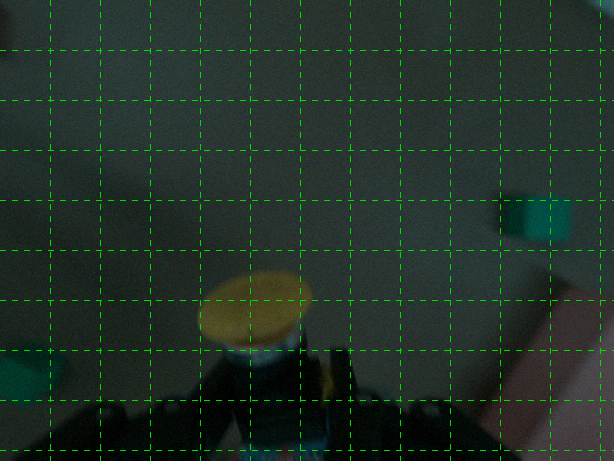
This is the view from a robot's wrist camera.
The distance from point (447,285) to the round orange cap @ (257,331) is 41.4 cm.
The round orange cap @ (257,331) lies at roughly 11.9 cm from the camera.
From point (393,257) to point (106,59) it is 44.7 cm.
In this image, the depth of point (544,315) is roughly 47.9 cm.
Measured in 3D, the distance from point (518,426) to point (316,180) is 37.6 cm.
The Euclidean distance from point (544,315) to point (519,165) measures 19.7 cm.
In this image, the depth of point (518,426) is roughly 42.3 cm.
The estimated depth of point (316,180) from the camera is 47.6 cm.
